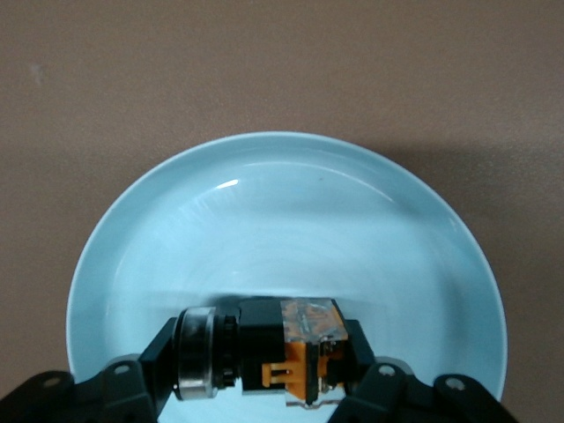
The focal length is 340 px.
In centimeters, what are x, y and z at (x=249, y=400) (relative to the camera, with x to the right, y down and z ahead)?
(-1.6, 8.7, 15.9)

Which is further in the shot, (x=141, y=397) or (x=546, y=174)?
(x=546, y=174)

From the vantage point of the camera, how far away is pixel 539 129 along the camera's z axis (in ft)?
0.457

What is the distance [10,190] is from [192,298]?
10.2 centimetres

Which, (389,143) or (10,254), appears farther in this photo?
(10,254)

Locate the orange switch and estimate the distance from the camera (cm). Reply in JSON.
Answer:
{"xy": [273, 351], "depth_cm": 12.3}

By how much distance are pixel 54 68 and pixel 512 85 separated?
196mm

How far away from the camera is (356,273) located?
144 millimetres

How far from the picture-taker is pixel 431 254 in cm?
13.9

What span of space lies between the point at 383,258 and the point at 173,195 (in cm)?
9.1

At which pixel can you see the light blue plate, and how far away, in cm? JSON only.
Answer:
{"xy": [291, 203], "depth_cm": 14.3}

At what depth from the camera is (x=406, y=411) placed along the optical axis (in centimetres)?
10.2

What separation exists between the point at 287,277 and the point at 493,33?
0.129 meters

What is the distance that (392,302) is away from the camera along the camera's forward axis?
0.479 feet

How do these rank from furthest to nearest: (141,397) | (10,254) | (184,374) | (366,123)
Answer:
1. (10,254)
2. (366,123)
3. (184,374)
4. (141,397)

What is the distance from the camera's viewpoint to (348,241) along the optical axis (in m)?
0.143

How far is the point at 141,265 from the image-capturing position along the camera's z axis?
151mm

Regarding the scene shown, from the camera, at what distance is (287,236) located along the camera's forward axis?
5.68 inches

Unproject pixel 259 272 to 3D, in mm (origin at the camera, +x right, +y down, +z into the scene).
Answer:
(-11, 25, 148)
